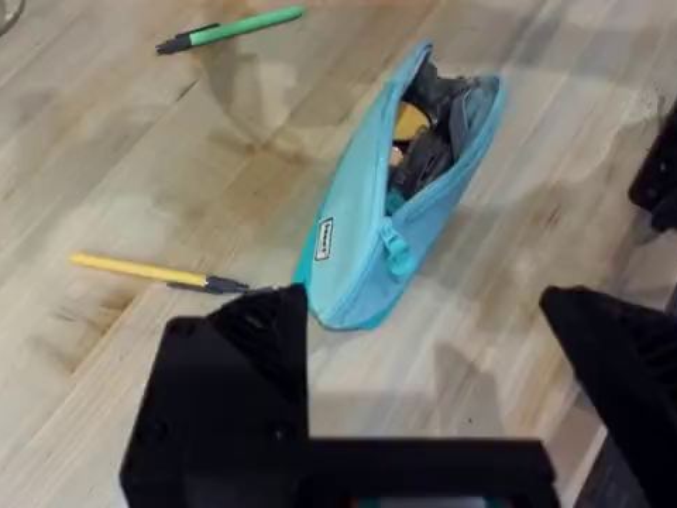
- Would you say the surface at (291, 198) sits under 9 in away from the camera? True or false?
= false
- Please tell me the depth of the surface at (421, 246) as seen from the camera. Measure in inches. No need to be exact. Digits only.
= 15
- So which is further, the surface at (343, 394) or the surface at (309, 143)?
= surface at (309, 143)
